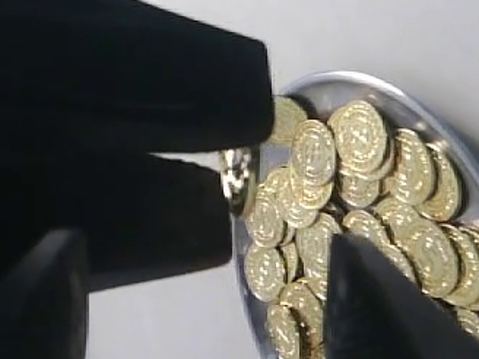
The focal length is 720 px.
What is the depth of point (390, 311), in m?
0.090
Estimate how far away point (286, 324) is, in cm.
40.9
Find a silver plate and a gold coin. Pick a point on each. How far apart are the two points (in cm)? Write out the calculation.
Silver plate: at (327, 89), depth: about 36.8 cm
Gold coin: at (265, 270), depth: about 42.6 cm
Difference across the image: about 11.0 cm
Depth difference = 42.6 - 36.8 = 5.8 cm
Straight-line distance = sqrt(difference across the image^2 + depth difference^2) = sqrt(11.0^2 + 5.8^2) = 12.4 cm
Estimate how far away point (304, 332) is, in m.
0.400
